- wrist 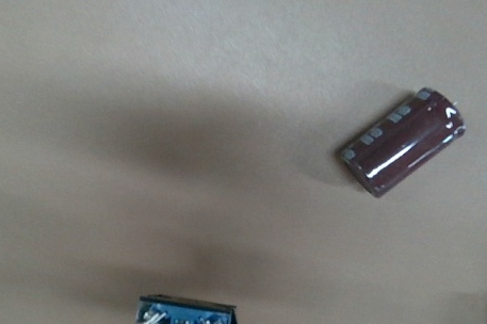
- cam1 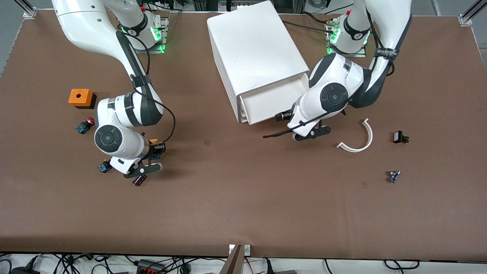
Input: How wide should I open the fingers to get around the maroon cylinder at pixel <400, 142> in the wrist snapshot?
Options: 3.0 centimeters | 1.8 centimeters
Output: 3.0 centimeters
